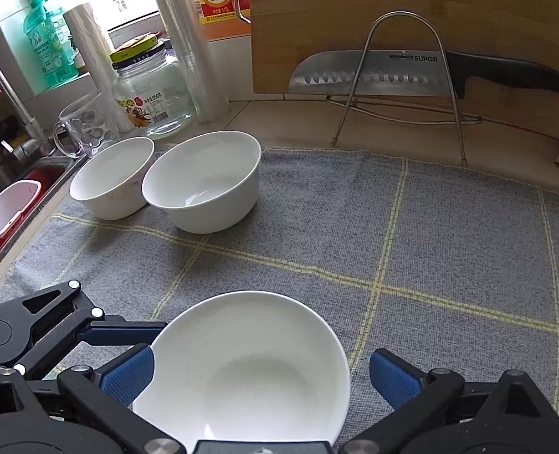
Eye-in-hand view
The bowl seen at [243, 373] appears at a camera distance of 0.16 m.
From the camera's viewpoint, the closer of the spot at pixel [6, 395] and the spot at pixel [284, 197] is the spot at pixel [6, 395].
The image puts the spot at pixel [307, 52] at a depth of 0.33 m.
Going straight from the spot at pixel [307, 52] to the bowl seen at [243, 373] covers 0.32 m.
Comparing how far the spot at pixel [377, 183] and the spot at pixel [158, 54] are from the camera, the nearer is the spot at pixel [377, 183].
